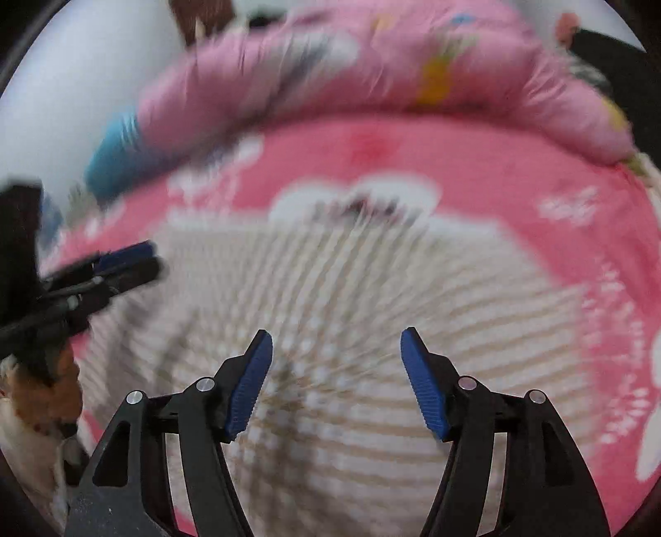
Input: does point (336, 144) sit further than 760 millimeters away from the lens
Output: No.
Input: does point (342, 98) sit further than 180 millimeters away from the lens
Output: Yes.
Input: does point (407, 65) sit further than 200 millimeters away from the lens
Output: Yes.
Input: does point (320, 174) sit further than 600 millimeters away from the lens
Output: No.
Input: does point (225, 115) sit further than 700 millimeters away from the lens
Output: No.
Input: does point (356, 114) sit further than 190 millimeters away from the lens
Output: Yes.
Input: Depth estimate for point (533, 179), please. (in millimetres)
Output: 261 millimeters.
